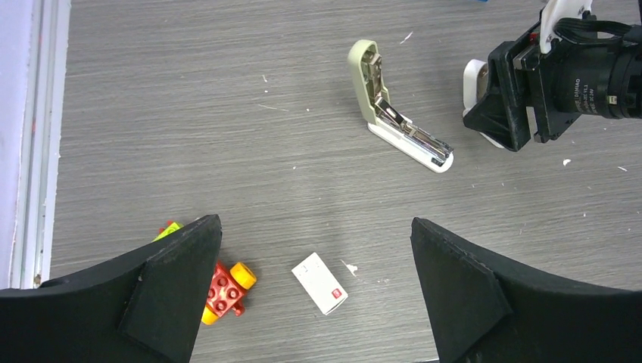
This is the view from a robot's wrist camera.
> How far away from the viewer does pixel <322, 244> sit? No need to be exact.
35 centimeters
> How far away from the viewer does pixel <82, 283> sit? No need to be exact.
7 centimeters
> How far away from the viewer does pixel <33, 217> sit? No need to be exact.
37 centimeters
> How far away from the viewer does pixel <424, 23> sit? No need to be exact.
42 centimeters
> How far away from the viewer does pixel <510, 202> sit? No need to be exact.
37 centimeters
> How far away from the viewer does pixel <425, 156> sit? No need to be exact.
36 centimeters
